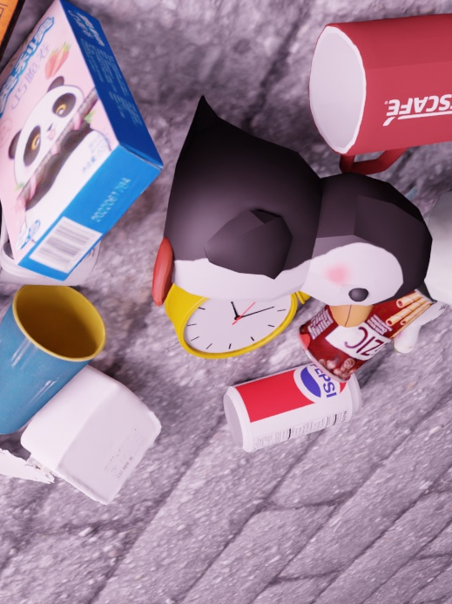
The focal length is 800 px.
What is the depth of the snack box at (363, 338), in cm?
77.0
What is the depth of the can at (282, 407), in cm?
84.0
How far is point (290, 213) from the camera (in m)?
0.48
